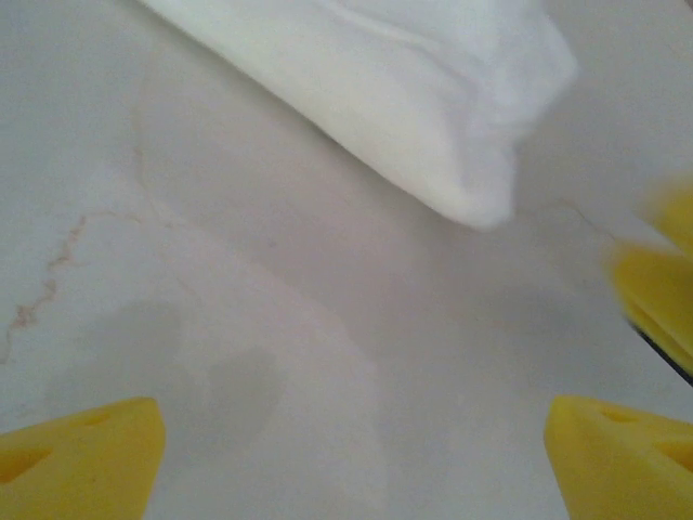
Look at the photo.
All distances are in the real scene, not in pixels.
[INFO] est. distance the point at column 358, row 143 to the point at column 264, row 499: 15.4 cm
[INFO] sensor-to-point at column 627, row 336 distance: 28.5 cm
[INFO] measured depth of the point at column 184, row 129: 17.9 cm
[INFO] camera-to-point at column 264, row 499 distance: 16.9 cm
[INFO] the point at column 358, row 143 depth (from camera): 18.9 cm
